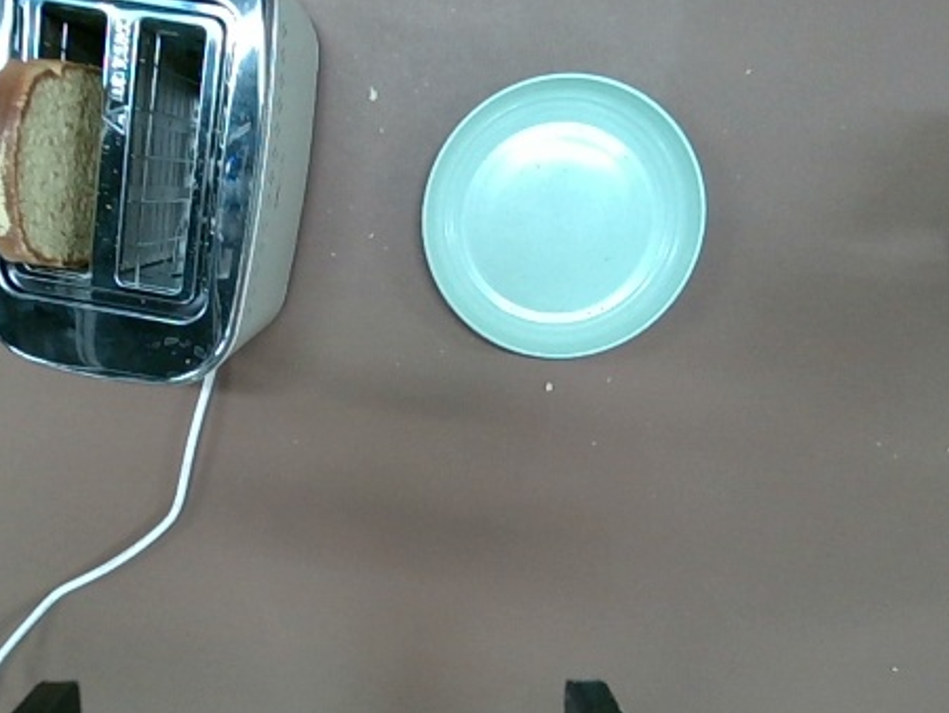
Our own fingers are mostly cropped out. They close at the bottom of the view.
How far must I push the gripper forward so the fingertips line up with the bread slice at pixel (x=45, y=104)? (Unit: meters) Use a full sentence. The fingertips would come level with the bread slice at pixel (x=45, y=104) after a forward move of 0.254 m.
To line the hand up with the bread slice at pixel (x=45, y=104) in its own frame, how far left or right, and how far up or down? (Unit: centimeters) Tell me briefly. Shift 15.5 cm to the left and 18.1 cm up.
